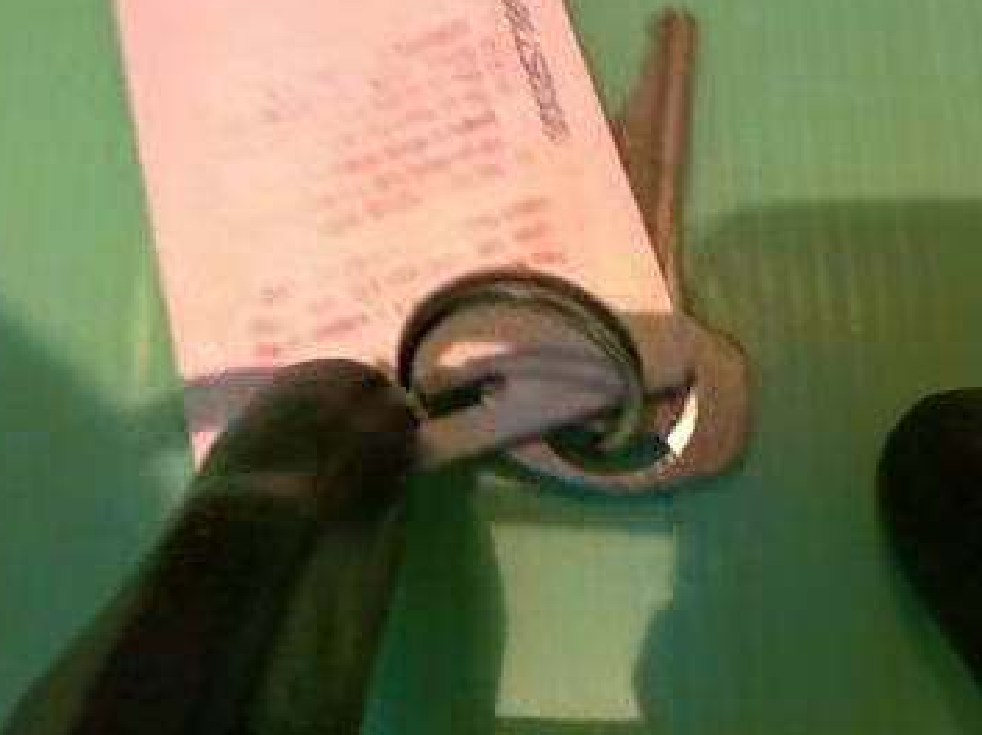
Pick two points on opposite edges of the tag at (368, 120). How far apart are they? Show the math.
Physical span ≈ 4.9 cm
Endpoints: (148, 200), (578, 46)
Span in pixels = √((578 − 148)² + (200 − 46)²) = 457 px
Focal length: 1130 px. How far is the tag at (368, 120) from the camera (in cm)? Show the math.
Depth = focal length × physical span ÷ span in pixels = 1130 × 4.9 ÷ 457 = 12.1 cm
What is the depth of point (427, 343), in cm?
10.6
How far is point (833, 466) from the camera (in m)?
0.109
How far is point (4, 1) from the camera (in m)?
0.133
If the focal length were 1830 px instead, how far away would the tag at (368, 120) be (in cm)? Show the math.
Depth = focal length × physical span ÷ span in pixels = 1830 × 4.9 ÷ 457 = 19.6 cm
